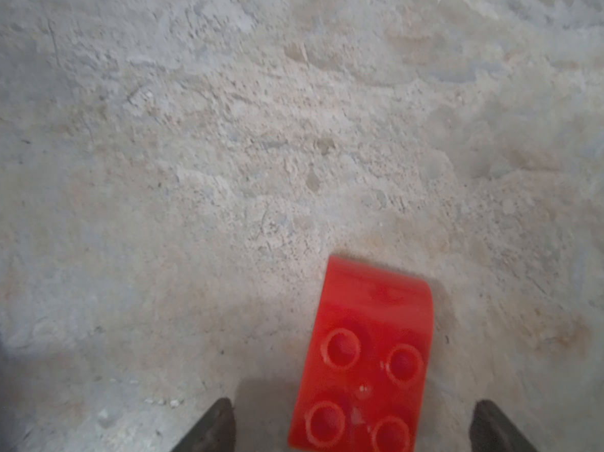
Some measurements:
> Along the hand's own axes, what displacement gets it to the red brick @ <366, 362>? Reply in plain English.
0.1 in right, 0.5 in up and 0.2 in forward in the hand's frame.
